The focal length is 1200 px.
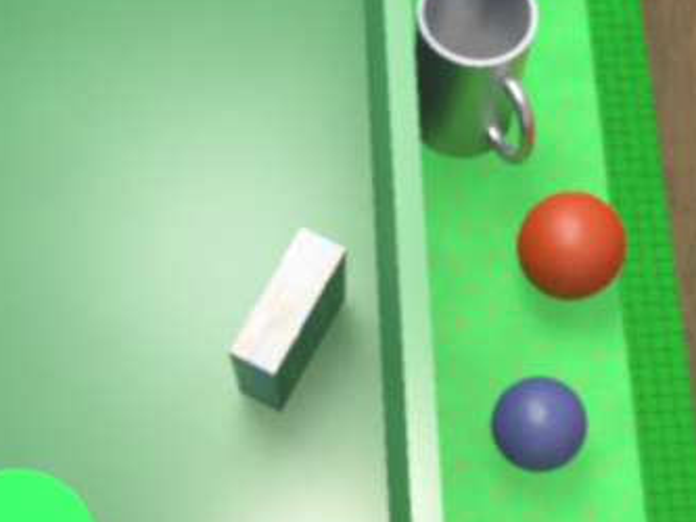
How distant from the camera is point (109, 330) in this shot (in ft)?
2.447

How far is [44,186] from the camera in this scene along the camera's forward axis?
0.785 meters

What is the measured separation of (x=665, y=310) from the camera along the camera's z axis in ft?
5.454

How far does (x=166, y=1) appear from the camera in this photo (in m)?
0.841

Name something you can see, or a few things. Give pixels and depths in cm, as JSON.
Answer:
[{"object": "mug", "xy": [475, 90], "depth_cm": 72.3}, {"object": "box", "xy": [289, 320], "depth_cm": 66.9}, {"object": "ball", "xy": [540, 424], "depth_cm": 66.8}]
